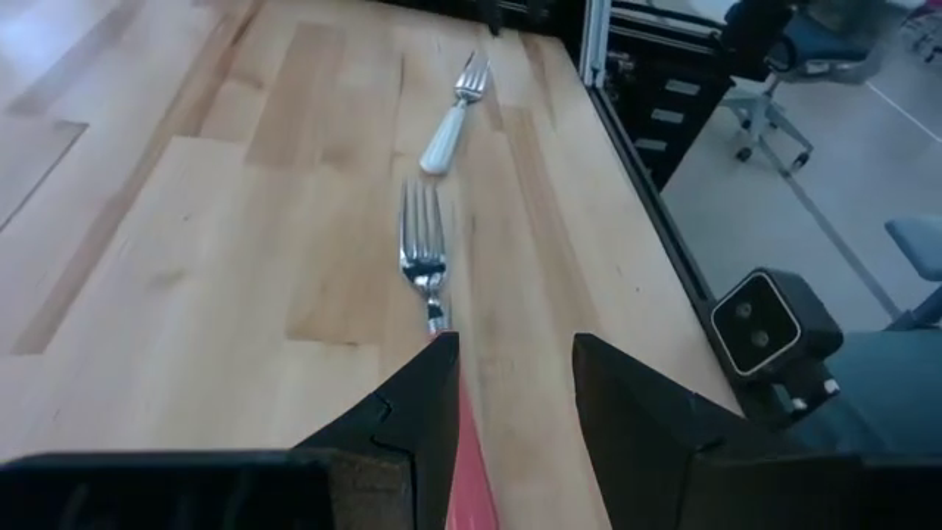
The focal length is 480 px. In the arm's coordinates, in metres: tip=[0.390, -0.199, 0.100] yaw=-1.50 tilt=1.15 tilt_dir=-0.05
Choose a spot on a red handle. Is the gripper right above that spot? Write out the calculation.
Red handle: pixel (468, 464)
Going straight down, the gripper lands at: (431, 507)
Error right in the image ≈ 0.013 m
Error up in the image ≈ 0.015 m
Image right, in the arm's axes = (cos(yaw), sin(yaw)) = (cos(-1.50), sin(-1.50)) = (0.071, -0.997)
Image up, in the arm's axes = (-sin(yaw), cos(yaw)) = (0.997, 0.071)
Move = error right * image right + error up * image up = 0.013 * (0.071, -0.997) + 0.015 * (0.997, 0.071) = (0.016, -0.012) m
Target = tip + move = (0.390, -0.199) + (0.016, -0.012) = (0.406, -0.211) m
Length of the move = sqrt(0.016^2 + (-0.012)^2) = 0.02000 m
Lined up (within 0.02 m)? 0.02000 >= 0.02, so no
